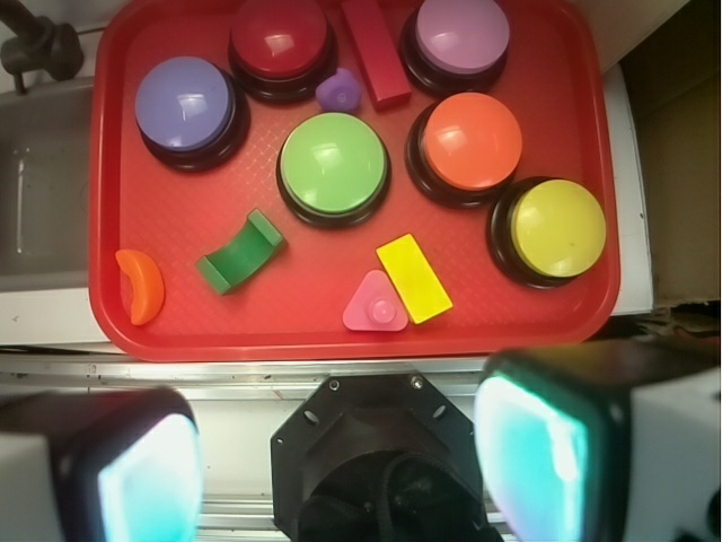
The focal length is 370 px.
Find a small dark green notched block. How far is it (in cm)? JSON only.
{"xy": [227, 268], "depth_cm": 28.6}
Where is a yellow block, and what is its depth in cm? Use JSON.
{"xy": [420, 288], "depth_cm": 28.4}
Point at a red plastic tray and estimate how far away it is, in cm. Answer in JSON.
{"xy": [153, 209], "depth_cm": 30.3}
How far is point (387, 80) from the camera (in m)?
0.300
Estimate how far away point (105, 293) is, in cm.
29.0
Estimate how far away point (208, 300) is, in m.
0.301
